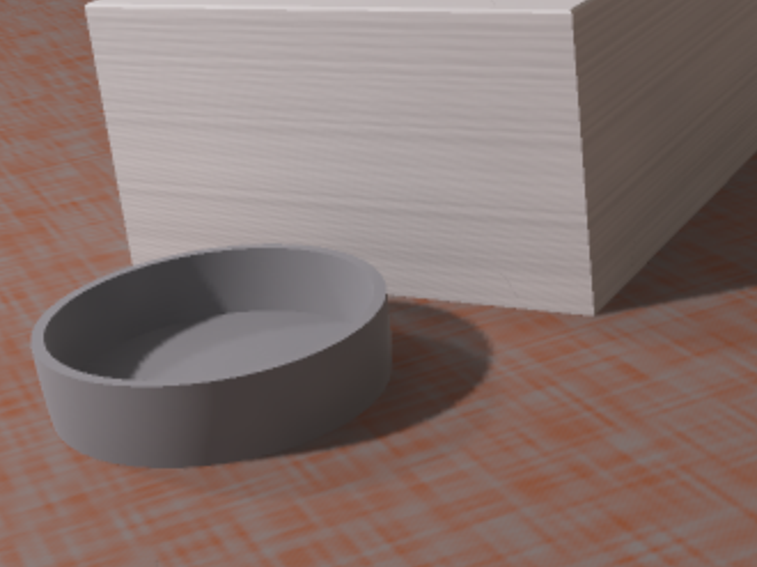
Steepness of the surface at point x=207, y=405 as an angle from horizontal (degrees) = 89
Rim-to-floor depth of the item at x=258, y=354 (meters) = 0.011
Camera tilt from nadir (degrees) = 68
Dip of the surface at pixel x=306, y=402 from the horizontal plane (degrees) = 87
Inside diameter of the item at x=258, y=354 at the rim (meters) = 0.050
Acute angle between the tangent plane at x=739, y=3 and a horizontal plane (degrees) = 90
